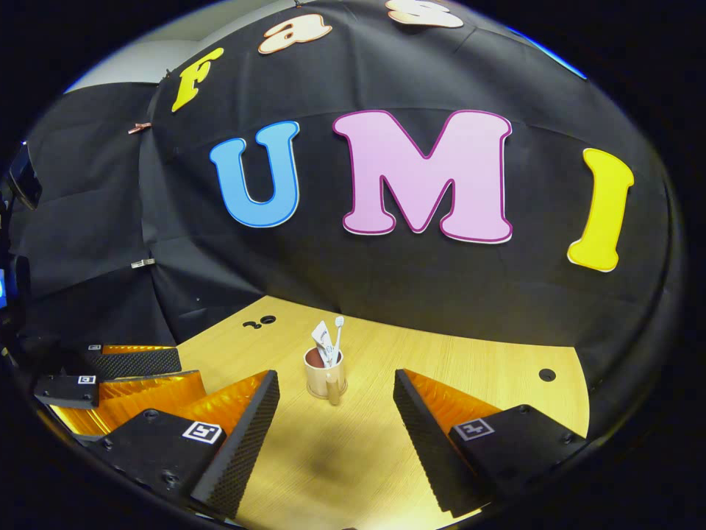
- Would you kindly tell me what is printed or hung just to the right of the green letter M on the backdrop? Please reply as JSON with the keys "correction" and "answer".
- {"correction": "The letter M is pink or light purple, not green.", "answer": "A yellow letter I"}
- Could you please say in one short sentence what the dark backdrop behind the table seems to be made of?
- It seems to be made of black fabric.
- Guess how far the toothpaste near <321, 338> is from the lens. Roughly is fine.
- ~39 centimetres
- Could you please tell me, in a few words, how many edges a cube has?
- Twelve edges
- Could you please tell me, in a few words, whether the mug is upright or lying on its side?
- Upright
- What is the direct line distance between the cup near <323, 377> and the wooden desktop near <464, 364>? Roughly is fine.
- ~34 centimetres
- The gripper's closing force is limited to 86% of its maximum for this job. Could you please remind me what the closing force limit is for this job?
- The closing force is limited to 86% of its maximum.
